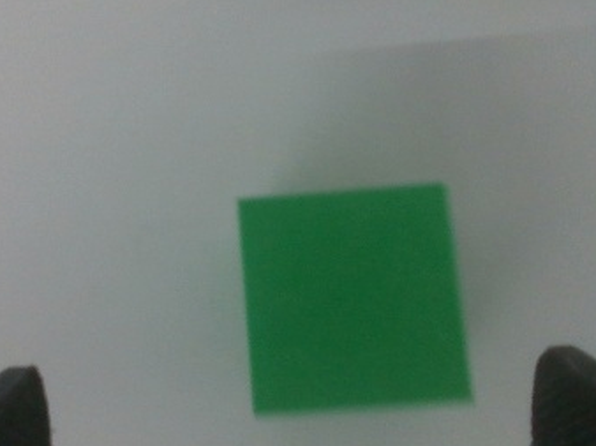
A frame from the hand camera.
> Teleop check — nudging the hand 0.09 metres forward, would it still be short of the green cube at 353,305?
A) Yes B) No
B
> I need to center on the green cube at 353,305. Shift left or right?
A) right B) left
A
